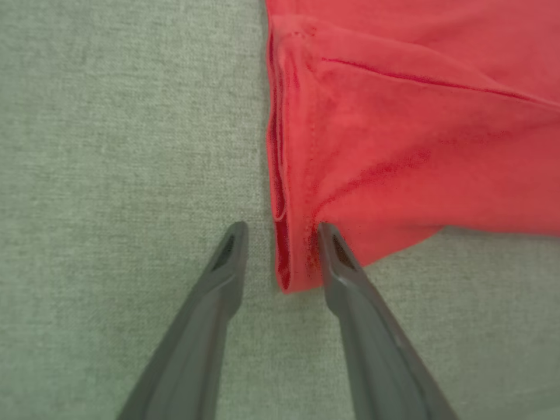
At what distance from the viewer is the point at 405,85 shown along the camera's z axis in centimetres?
12.4

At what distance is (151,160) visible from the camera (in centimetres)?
9.6

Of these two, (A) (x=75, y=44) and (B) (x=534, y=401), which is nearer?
(A) (x=75, y=44)

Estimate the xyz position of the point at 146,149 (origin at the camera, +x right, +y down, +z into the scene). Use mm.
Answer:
(-46, -21, 96)

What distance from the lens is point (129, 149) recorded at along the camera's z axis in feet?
0.312

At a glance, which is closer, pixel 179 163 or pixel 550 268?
pixel 179 163

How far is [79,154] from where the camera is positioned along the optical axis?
0.299 feet

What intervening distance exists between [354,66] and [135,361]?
139 millimetres

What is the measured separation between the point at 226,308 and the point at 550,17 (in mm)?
236

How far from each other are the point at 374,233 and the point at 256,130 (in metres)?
0.061

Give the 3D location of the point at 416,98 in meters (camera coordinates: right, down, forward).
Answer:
(0.059, -0.049, 0.124)

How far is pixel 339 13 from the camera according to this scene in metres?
0.126

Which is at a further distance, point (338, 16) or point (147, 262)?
point (338, 16)

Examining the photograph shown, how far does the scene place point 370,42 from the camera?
0.123 metres

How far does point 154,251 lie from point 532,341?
166mm

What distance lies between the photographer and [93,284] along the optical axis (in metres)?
0.084

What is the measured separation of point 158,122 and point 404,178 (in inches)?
3.92

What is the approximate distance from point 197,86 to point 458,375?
0.157m

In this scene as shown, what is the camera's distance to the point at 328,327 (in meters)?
0.104

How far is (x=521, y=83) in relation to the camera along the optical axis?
14.2 cm

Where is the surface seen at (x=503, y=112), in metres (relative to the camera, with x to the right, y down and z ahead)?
(0.104, -0.045, 0.131)
